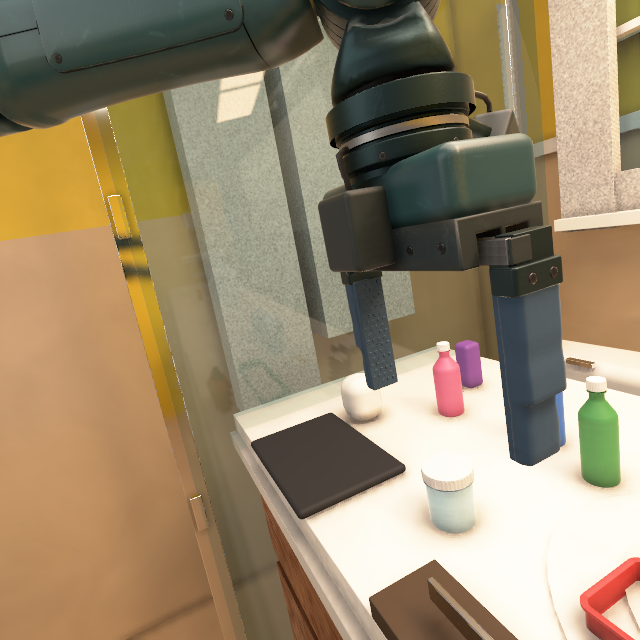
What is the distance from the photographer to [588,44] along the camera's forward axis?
124.9 centimetres

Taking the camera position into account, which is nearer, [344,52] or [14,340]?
[344,52]

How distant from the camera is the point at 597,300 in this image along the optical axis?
5.035 feet

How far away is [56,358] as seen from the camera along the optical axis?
4.391ft

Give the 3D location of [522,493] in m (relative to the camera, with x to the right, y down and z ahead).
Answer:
(0.322, 0.276, 0.652)

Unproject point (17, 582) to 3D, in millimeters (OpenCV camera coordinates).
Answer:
(-1006, 873, 1362)

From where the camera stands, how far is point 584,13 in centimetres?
123.8

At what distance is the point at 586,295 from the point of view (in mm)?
1568

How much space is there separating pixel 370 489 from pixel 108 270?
1126 millimetres

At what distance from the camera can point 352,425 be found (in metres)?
0.98

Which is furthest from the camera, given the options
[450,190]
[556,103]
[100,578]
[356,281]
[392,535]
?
[100,578]

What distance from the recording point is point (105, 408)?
141.4 cm

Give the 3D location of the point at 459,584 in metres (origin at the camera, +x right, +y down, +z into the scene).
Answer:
(0.163, 0.309, 0.479)

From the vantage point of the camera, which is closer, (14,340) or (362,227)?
(362,227)

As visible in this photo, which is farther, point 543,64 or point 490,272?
point 543,64

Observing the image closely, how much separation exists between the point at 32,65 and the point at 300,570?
0.79 meters

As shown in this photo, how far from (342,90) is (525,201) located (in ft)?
0.30

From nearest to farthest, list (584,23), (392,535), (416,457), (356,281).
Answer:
(356,281) → (392,535) → (416,457) → (584,23)

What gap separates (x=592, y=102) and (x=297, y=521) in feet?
4.83

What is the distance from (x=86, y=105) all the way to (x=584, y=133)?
5.081ft

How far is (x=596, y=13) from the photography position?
1.21 metres

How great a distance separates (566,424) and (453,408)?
219mm

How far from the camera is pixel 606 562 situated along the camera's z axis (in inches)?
19.72
